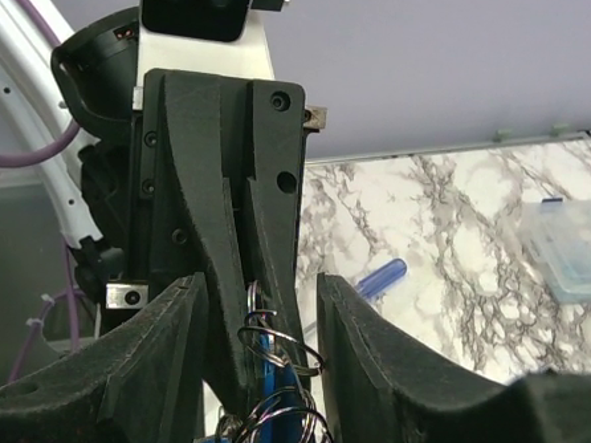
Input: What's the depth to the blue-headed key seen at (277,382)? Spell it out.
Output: Fourteen centimetres.
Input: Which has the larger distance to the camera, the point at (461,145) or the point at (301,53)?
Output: The point at (461,145).
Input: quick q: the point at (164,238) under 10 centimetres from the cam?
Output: No.
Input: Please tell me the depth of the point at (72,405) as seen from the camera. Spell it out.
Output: Six centimetres.
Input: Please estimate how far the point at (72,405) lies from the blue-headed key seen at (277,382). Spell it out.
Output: Eight centimetres.
